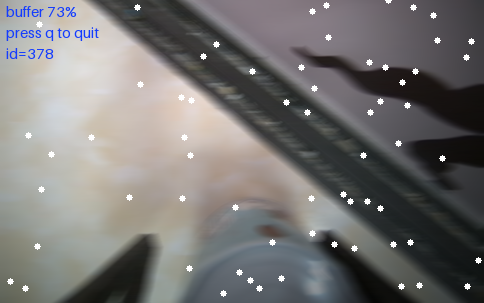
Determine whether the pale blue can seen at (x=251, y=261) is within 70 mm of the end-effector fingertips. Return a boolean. True
